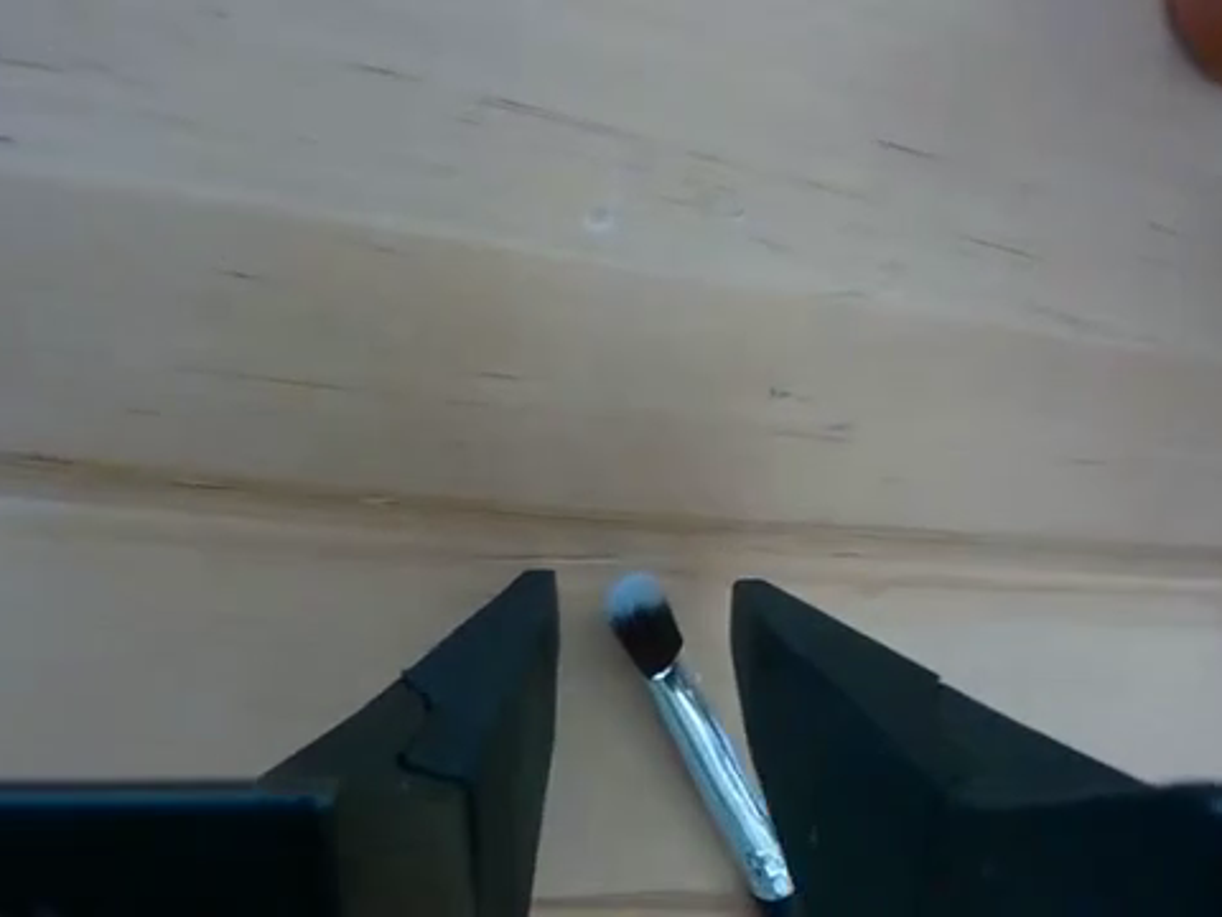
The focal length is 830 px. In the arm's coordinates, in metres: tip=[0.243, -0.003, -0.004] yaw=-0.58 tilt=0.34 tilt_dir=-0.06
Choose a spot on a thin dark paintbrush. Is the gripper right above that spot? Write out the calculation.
Thin dark paintbrush: at (678, 727)
Spot straight below the gripper: (646, 610)
Gap right in the image ≈ 0.003 m
Gap up in the image ≈ -0.015 m
Image right, in the arm's axes = (cos(yaw), sin(yaw)) = (cos(-0.58), sin(-0.58)) = (0.836, -0.548)
Image up, in the arm's axes = (-sin(yaw), cos(yaw)) = (0.548, 0.836)
Move = gap right × image right + gap up × image up = 0.003 × (0.836, -0.548) + (-0.015) × (0.548, 0.836) = (-0.006, -0.014) m
Goal = tip + move = (0.243, -0.003) + (-0.006, -0.014) = (0.237, -0.017) m
Length of the move = √((-0.006)² + (-0.014)²) = 0.015 m
Lined up (within 0.02 m)? 0.015 < 0.02, so yes
